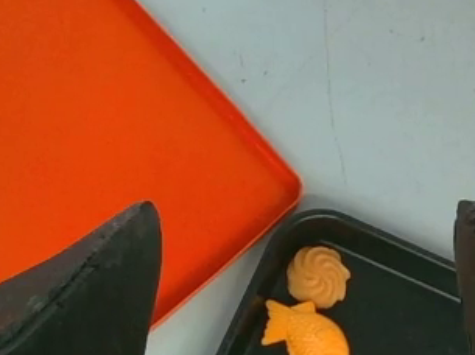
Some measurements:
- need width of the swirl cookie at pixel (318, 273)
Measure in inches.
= 1.6
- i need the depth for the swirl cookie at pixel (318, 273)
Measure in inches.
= 17.4
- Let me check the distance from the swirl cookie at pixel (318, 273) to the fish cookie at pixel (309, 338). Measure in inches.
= 1.7
